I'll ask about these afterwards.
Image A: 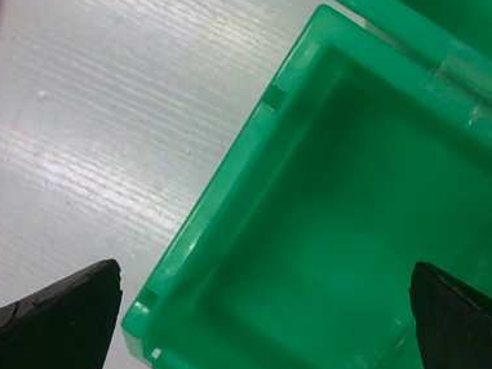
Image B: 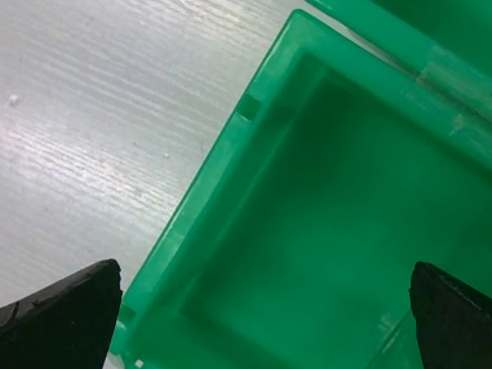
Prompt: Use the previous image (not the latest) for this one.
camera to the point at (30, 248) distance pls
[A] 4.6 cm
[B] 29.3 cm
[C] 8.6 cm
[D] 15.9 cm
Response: [B]

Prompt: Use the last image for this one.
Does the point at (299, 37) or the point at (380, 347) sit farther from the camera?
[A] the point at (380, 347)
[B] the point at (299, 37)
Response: [A]

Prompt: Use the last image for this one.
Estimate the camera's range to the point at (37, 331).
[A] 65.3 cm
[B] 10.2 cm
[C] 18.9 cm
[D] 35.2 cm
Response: [B]

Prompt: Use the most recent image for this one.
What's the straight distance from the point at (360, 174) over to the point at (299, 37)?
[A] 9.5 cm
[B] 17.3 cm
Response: [A]

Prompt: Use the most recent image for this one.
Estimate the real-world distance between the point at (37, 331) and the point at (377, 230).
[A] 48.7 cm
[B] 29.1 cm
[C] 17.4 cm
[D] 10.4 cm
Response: [C]

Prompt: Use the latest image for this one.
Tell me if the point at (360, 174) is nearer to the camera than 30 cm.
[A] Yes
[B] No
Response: [A]

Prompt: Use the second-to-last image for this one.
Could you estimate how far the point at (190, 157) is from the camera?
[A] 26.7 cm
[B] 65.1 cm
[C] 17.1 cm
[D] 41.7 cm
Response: [A]

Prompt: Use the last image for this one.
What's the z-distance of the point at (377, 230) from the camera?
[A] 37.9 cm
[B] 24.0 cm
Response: [B]

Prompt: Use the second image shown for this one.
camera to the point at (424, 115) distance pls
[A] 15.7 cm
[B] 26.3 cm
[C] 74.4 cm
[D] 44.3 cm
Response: [A]

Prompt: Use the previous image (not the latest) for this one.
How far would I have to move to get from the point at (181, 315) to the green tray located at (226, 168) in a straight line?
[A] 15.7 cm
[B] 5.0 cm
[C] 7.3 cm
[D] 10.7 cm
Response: [D]

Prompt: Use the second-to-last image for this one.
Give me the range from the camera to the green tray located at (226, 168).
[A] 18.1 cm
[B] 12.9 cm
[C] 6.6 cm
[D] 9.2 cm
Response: [A]

